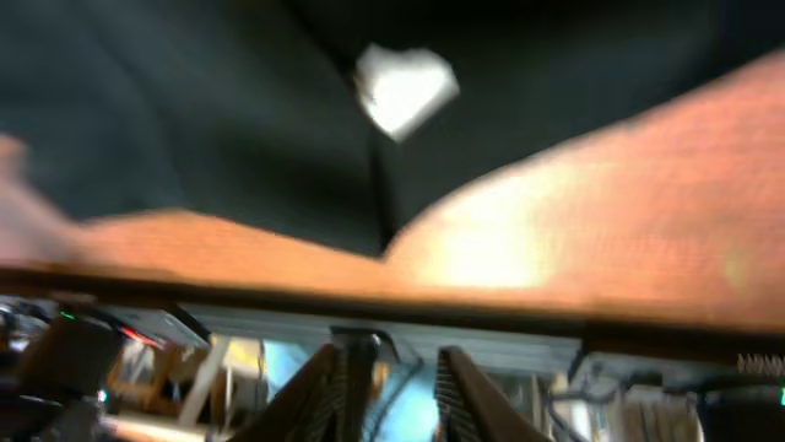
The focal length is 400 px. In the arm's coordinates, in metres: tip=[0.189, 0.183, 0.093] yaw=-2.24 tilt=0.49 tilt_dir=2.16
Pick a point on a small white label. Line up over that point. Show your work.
Small white label: pixel (405, 84)
Going straight down, the gripper lands at: (432, 108)
Gap right in the picture: about -0.011 m
Gap up in the picture: about 0.009 m
Picture right, in the arm's axes = (cos(yaw), sin(yaw)) = (cos(-2.24), sin(-2.24)) = (-0.620, -0.784)
Picture up, in the arm's axes = (-sin(yaw), cos(yaw)) = (0.784, -0.620)
Move = gap right * picture right + gap up * picture up = -0.011 * (-0.620, -0.784) + 0.009 * (0.784, -0.620) = (0.014, 0.003) m
Target = tip + move = (0.189, 0.183) + (0.014, 0.003) = (0.203, 0.186) m
Length of the move = sqrt(0.014^2 + 0.003^2) = 0.014 m
Lined up before the move (within 0.02 m)? 0.014 < 0.02, so yes
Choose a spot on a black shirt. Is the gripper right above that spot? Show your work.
Black shirt: pixel (184, 111)
Going straight down, the gripper lands at: (432, 108)
Gap right in the picture: about -0.114 m
Gap up in the picture: about -0.016 m
Picture right, in the arm's axes = (cos(yaw), sin(yaw)) = (cos(-2.24), sin(-2.24)) = (-0.620, -0.784)
Picture up, in the arm's axes = (-sin(yaw), cos(yaw)) = (0.784, -0.620)
Move = gap right * picture right + gap up * picture up = -0.114 * (-0.620, -0.784) + (-0.016) * (0.784, -0.620) = (0.058, 0.099) m
Target = tip + move = (0.189, 0.183) + (0.058, 0.099) = (0.247, 0.282) m
Length of the move = sqrt(0.058^2 + 0.099^2) = 0.115 m
Lined up (within 0.02 m)? 0.115 >= 0.02, so no
